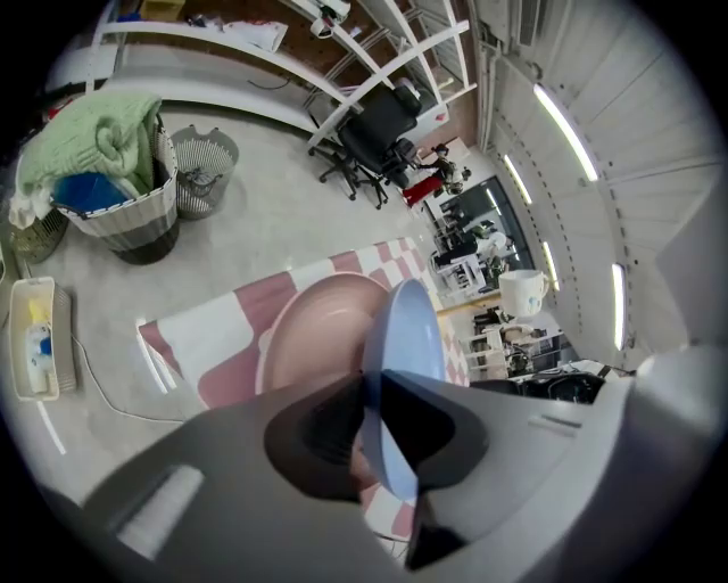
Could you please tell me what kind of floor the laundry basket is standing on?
It is standing on a smooth, light grey floor.
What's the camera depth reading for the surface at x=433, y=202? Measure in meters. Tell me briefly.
5.0 metres.
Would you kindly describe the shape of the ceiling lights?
The ceiling lights are long, thin and straight, like tubes or strips.
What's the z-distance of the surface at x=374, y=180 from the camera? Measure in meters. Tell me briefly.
Its depth is about 2.0 metres.
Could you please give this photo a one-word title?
Tableware
